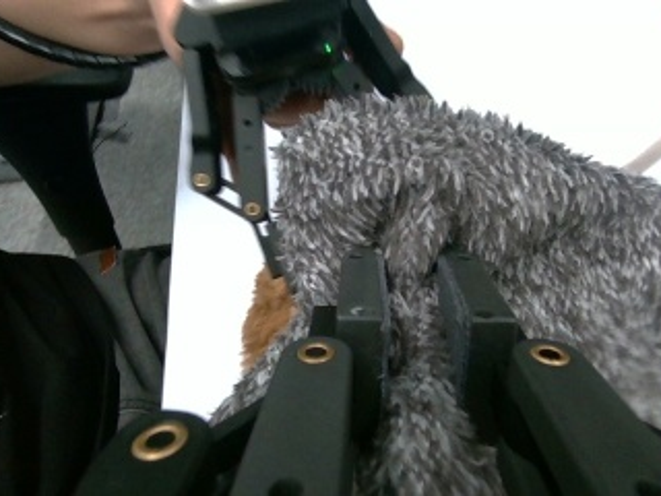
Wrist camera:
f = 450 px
point (616, 89) or point (178, 319) nearer camera = point (178, 319)
point (56, 362) distance from viewpoint = 34 centimeters
depth of point (98, 244) = 58 centimeters
